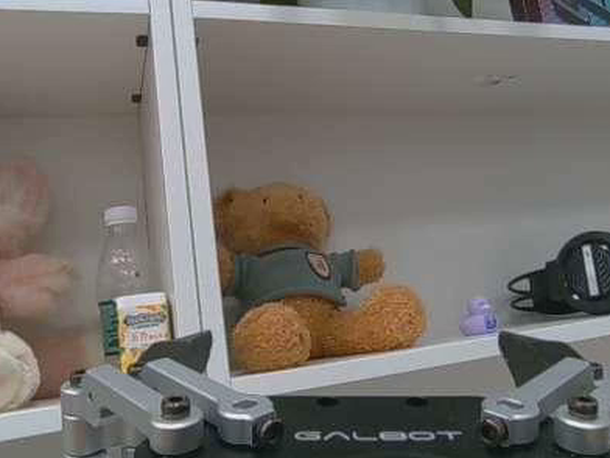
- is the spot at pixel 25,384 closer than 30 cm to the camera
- No
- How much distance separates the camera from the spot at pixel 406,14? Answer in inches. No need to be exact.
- 25 in, roughly.
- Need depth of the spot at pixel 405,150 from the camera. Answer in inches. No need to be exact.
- Looks like 35 in.
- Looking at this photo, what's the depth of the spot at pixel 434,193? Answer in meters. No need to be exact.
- Roughly 0.88 m from the viewpoint.
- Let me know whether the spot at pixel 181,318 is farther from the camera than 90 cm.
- No
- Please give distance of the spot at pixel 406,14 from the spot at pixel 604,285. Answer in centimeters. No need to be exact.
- Around 38 cm, point to point.
